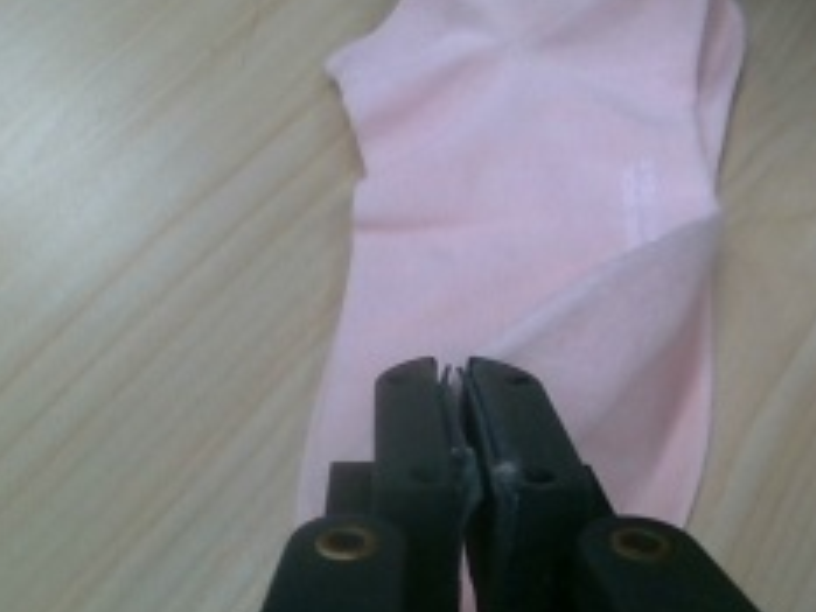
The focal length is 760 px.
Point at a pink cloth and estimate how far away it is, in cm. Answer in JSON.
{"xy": [541, 78], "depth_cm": 19.9}
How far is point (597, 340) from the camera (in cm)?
15.2
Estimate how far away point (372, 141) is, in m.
0.199
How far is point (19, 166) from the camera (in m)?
0.211
